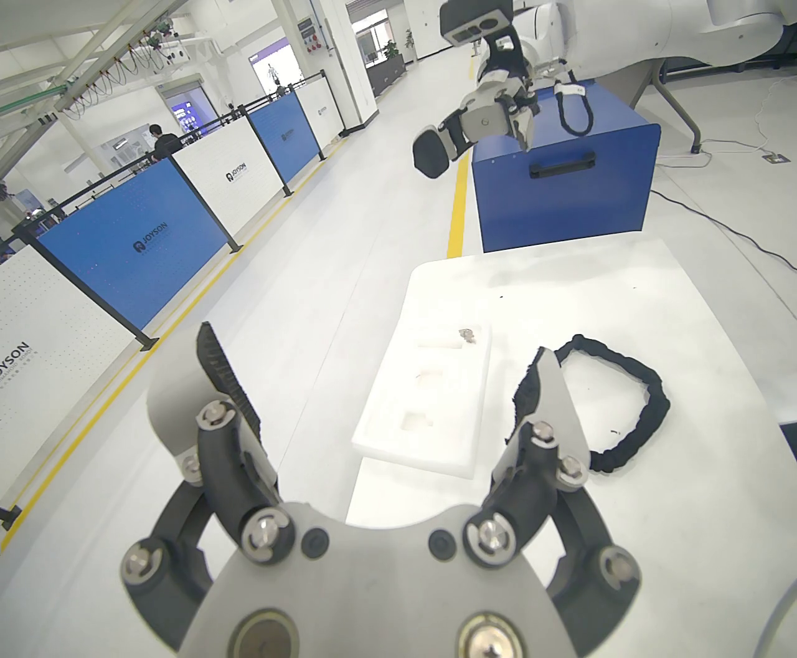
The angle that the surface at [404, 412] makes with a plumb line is 86 deg.
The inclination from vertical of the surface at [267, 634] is 74 deg.
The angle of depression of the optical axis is 41 deg.
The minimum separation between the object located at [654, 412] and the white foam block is 11.3 centimeters.
